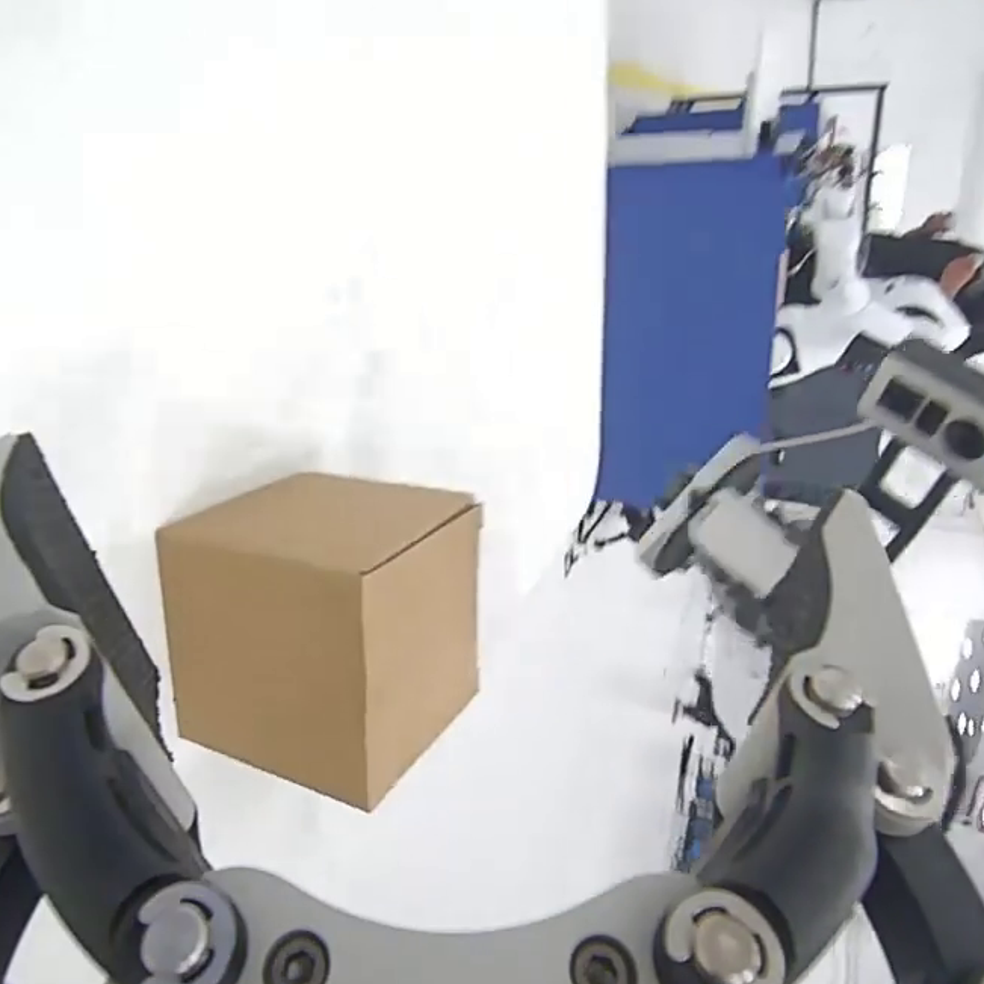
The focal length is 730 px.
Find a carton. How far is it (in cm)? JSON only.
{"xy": [321, 631], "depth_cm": 21.5}
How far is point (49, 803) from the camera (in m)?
0.068
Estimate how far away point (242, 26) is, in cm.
24.1
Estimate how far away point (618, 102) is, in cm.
304.3
